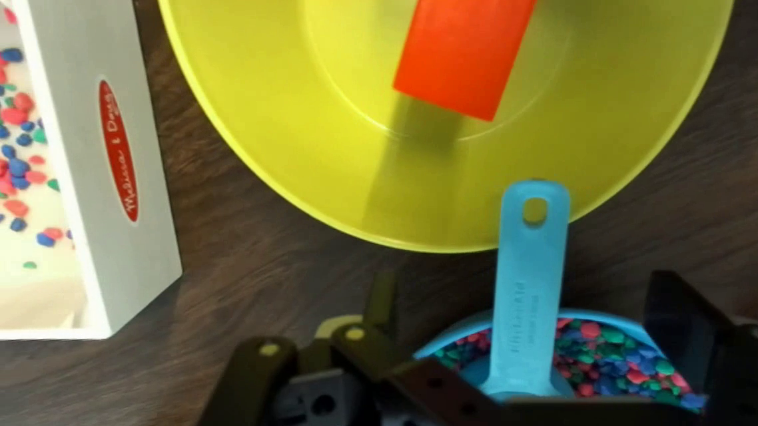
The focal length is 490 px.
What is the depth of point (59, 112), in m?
0.16
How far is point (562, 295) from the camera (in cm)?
25.5
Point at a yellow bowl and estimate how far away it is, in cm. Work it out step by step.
Position in the image: (279, 138)
Opposite edges: (212, 124), (680, 124)
Size in the image = 680 - 212 = 468 px
Real size ~ 15.3 cm
Depth = focal length * real size / size in the image = 490 * 15.3 / 468 = 16.0 cm
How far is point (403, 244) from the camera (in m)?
0.17
